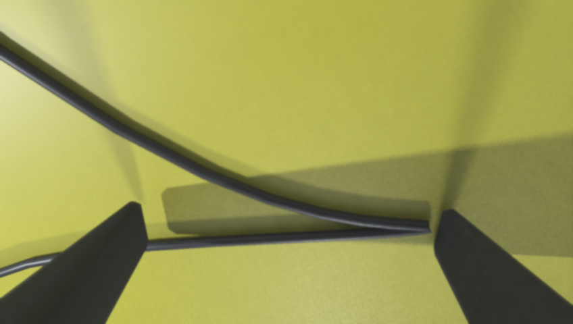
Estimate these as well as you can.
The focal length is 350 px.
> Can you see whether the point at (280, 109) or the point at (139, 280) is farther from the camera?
The point at (139, 280).
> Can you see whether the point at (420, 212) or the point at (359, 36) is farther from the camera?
The point at (420, 212).
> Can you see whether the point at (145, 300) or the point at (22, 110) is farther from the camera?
The point at (145, 300).
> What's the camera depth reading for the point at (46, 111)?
~9.1 centimeters.
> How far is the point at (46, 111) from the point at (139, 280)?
~6.1 centimeters.
